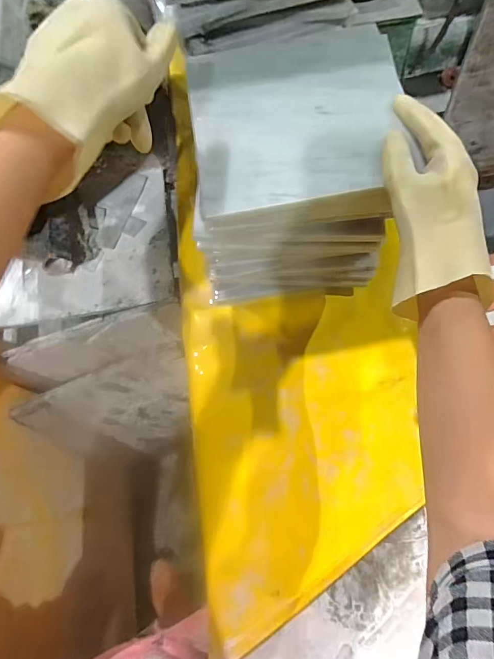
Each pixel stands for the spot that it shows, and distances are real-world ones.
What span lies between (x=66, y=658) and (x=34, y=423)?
50.3cm

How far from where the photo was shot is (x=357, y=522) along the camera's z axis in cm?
41.4

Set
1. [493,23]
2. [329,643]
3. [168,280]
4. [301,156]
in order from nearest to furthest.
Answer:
[301,156], [329,643], [168,280], [493,23]

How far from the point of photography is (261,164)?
1.135 feet

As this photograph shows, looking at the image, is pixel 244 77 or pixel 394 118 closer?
pixel 394 118

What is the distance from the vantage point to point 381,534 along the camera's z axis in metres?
0.41

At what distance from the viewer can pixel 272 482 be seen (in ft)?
1.43

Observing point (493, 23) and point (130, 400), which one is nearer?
point (130, 400)

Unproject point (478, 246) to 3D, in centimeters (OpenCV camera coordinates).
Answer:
(16.7, -6.0, 27.9)

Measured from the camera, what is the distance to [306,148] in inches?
13.71

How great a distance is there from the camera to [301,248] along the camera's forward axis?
1.551ft

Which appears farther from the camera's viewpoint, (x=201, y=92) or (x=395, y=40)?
(x=395, y=40)

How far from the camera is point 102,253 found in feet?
2.06

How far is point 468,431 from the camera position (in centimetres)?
24.6

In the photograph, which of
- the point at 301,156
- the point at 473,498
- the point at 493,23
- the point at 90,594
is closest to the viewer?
the point at 473,498

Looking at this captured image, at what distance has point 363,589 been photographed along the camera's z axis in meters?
0.39

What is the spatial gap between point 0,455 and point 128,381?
23.1 centimetres

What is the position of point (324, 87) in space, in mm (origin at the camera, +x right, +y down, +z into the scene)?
(76, -235, 377)

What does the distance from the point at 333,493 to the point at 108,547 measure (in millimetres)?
716

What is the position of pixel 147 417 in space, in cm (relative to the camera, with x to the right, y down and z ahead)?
(-22.4, 19.9, 87.8)

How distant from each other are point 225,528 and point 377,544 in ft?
0.53

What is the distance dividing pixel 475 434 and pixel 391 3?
81.2cm

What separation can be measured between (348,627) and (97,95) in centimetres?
49.9
